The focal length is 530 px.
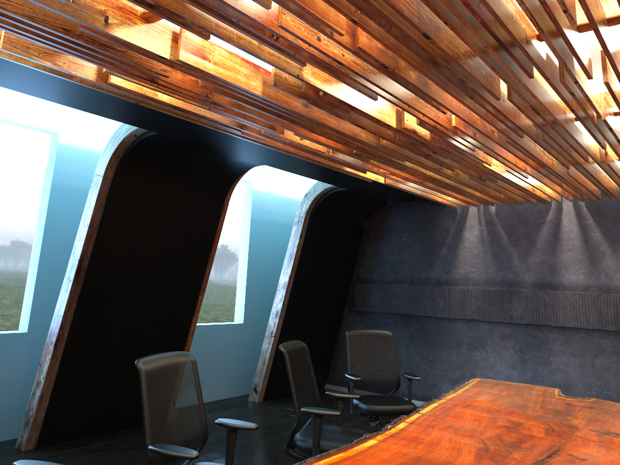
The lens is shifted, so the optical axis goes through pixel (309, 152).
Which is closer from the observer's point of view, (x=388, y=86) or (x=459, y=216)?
(x=388, y=86)

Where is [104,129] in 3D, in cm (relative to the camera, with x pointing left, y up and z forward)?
(260, 29, 671)

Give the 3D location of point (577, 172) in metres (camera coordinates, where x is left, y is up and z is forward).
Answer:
(-2.94, -0.22, 5.83)

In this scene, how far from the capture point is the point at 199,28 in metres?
2.72

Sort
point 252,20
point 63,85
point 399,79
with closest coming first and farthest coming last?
point 252,20 < point 399,79 < point 63,85

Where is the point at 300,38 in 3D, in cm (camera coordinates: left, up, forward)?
(5, 59, 273)

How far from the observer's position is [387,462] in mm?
2739

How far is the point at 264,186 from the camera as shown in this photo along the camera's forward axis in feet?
29.5

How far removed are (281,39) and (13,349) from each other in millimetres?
4855

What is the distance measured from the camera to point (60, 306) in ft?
17.3

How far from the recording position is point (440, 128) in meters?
4.19

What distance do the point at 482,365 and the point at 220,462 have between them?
4063 millimetres

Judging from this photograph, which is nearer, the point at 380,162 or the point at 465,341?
the point at 380,162

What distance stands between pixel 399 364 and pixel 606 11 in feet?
22.2

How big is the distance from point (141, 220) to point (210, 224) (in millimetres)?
964

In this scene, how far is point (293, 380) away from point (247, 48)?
258 centimetres

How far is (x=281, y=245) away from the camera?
9169 mm

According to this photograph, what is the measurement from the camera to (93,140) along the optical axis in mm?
6578

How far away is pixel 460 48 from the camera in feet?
9.76

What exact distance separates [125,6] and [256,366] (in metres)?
6.89

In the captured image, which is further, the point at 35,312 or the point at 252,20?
the point at 35,312

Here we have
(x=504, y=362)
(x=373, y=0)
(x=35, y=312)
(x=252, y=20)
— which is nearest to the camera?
(x=373, y=0)

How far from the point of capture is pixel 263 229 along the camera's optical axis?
884 cm
